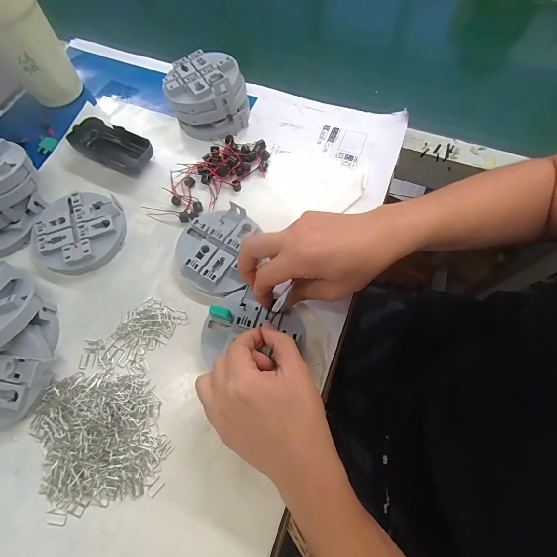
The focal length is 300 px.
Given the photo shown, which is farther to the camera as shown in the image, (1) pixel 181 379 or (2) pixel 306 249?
(1) pixel 181 379

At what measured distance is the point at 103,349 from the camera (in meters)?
0.323

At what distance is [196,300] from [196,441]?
0.141 metres

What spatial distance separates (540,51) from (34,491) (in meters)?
1.100

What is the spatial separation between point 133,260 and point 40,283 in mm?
105

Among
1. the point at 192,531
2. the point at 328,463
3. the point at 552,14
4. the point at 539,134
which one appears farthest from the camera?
the point at 539,134

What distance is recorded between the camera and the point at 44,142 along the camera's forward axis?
1.386 feet

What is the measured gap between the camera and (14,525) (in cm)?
26.7

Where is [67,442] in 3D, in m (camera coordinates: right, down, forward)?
(-0.196, 0.152, 0.283)

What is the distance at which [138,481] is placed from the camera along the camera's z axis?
277 mm

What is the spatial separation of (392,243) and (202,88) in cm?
30.9

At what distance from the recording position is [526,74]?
0.704m

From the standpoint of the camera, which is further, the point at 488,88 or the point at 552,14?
the point at 488,88

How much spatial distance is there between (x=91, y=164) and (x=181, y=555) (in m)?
0.451

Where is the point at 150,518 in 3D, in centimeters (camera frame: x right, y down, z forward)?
(-11.2, 21.0, 26.6)

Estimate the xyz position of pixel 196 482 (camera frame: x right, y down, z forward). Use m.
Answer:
(-0.075, 0.186, 0.278)

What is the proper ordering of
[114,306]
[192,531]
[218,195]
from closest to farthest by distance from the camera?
[192,531] < [114,306] < [218,195]

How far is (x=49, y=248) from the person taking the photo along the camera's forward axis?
0.345m

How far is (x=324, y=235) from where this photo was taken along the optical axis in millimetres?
256

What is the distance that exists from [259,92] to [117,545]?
55.3cm

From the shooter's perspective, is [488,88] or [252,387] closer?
[252,387]

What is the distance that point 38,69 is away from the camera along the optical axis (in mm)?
401

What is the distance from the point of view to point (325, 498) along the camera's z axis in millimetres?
214
